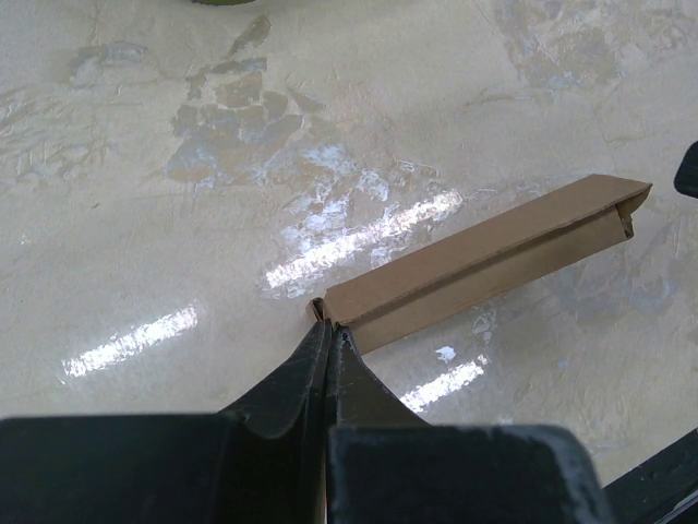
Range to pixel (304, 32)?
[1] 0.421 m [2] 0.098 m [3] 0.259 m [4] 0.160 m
[3]

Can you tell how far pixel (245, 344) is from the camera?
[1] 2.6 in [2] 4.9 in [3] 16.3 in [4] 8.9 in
[4]

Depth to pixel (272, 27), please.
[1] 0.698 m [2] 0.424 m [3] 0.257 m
[3]

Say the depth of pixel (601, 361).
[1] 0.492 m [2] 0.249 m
[2]

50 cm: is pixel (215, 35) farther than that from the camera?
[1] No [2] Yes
[1]

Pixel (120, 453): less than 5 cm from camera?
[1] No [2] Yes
[2]

